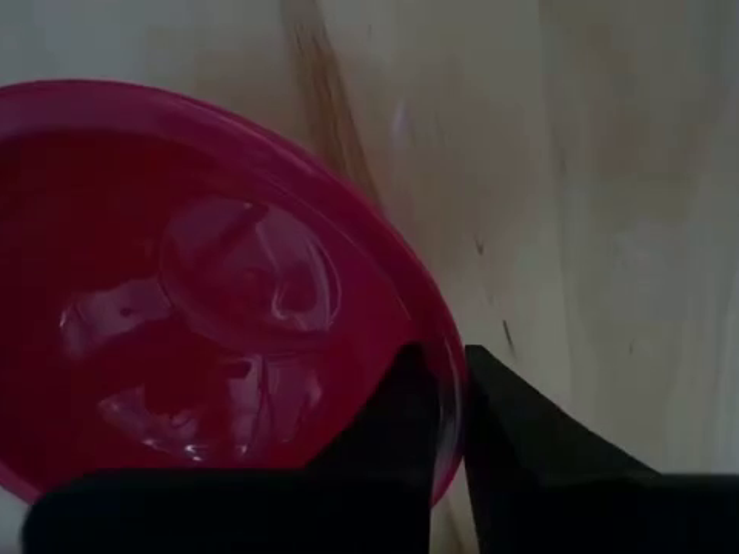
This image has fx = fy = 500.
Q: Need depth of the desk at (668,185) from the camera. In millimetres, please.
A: 122
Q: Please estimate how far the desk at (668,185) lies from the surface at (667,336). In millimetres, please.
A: 48
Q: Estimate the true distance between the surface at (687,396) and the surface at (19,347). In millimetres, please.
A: 189
